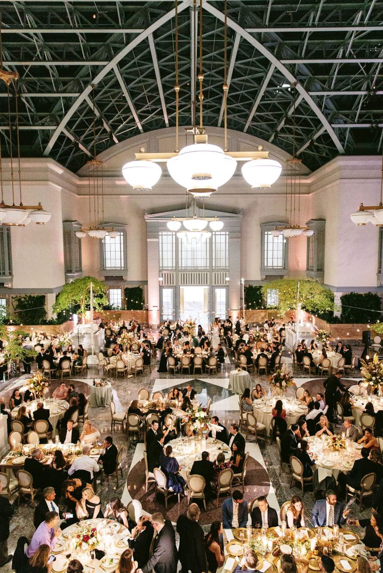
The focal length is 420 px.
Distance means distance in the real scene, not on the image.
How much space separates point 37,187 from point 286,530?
1752 centimetres

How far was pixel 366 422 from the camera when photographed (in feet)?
31.4

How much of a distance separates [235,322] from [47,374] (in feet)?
37.7

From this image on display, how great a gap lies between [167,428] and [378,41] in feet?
44.6

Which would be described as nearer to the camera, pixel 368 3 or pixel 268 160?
pixel 268 160

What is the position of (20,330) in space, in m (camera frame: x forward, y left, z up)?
(17.92, 7.25, -1.85)

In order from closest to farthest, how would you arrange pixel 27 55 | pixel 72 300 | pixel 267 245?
pixel 27 55 → pixel 72 300 → pixel 267 245

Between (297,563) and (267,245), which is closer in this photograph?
(297,563)

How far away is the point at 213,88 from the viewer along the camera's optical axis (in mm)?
20703

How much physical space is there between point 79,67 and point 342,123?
11756 mm

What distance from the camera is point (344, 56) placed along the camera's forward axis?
49.0 ft

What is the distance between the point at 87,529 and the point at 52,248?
15.8m

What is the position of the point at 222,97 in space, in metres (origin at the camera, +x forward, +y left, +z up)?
(21.34, -1.56, 9.56)

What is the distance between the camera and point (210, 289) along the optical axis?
998 inches

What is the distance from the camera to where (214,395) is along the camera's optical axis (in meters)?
13.4

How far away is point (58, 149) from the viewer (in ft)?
72.2

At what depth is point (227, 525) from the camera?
6207 mm

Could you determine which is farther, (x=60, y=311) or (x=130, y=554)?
(x=60, y=311)

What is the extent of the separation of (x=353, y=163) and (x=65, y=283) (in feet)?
48.7

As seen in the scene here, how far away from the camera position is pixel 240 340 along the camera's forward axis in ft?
56.6

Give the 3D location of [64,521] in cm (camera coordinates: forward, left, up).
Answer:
(717, 216, -399)

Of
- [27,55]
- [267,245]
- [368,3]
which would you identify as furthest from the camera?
[267,245]

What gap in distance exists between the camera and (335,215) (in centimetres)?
1992
